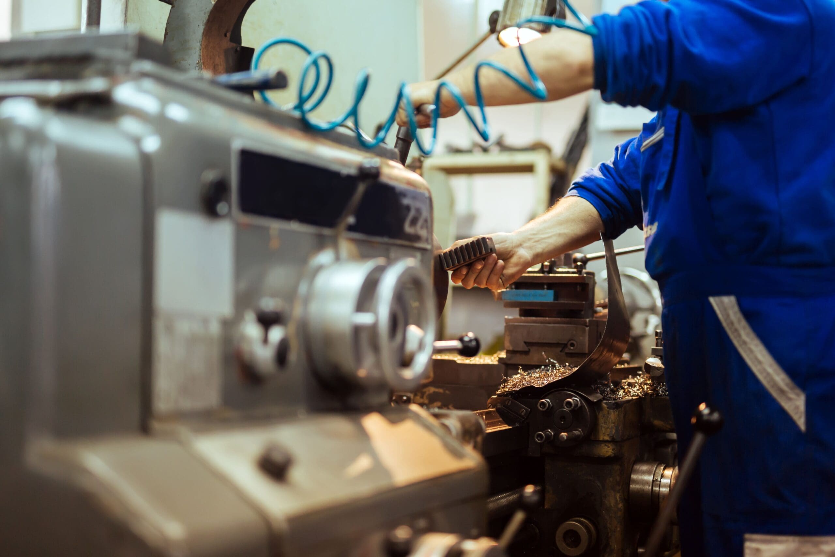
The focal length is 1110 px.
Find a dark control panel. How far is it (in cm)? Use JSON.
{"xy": [328, 198], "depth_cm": 152.6}
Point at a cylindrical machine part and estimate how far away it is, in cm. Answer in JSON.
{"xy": [371, 325], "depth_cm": 144.9}
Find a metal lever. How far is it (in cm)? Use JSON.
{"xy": [252, 80], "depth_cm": 151.8}
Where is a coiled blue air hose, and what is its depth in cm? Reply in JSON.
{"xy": [402, 95], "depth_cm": 168.2}
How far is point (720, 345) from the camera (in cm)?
195.1
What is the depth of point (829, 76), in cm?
191.9
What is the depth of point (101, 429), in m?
1.25
